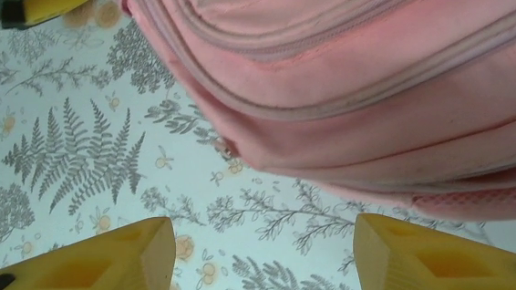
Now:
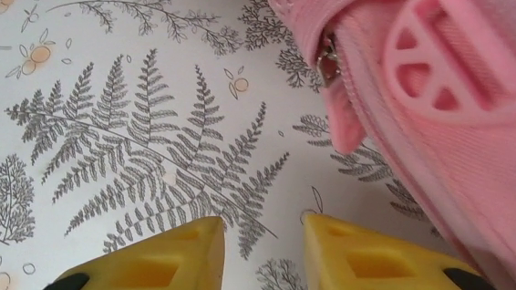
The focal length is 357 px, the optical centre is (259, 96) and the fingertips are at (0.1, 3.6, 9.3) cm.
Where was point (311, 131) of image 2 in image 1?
[153, 116]
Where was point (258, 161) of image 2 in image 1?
[131, 141]
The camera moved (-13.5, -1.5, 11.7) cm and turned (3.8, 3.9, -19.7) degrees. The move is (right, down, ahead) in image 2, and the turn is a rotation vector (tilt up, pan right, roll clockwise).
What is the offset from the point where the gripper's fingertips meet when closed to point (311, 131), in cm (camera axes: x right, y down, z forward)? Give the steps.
In image 1: (153, 116)
Lens distortion: small
Corrected for the turn = (153, 116) rotated by (-3.8, -3.9, 19.7) degrees = (121, 98)
Disparity in x = 121 - 311 = -190 px
Pixels from centre = 121 - 259 = -138 px
Depth = (focal length * move right - pixels from centre * move ahead) / disparity = (357 * (-13.5) - (-138) * 11.7) / (-190) = (-4819.5 - (-1614.6)) / (-190) = -3204.9 / (-190) = 16.9 cm
Right of the camera = (x - centre x) * depth / focal length = (311 - 259) * 16.9 / 357 = 2.5 cm
Down from the camera = (y - centre y) * depth / focal length = (131 - 96) * 16.9 / 357 = 1.7 cm
Offset = (right, down, depth) - fingertips = (2.5, 1.7, 16.9) - (0.1, 3.6, 9.3) = (2.4, -1.9, 7.6) cm
Would the fingertips close on that exact spot? no
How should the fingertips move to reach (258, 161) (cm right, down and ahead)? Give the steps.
In image 1: (131, 141)
Lens distortion: small
Corrected for the turn = (131, 141) rotated by (-3.8, -3.9, 19.7) degrees = (90, 115)
Disparity in x = 90 - 258 = -168 px
Pixels from centre = 90 - 259 = -169 px
Depth = (focal length * move right - pixels from centre * move ahead) / disparity = (357 * (-13.5) - (-169) * 11.7) / (-168) = (-4819.5 - (-1977.3)) / (-168) = -2842.2 / (-168) = 16.9 cm
Right of the camera = (x - centre x) * depth / focal length = (258 - 259) * 16.9 / 357 = 0.0 cm
Down from the camera = (y - centre y) * depth / focal length = (161 - 96) * 16.9 / 357 = 3.1 cm
Offset = (right, down, depth) - fingertips = (0.0, 3.1, 16.9) - (0.1, 3.6, 9.3) = (-0.1, -0.5, 7.6) cm
Would the fingertips close on that exact spot? no
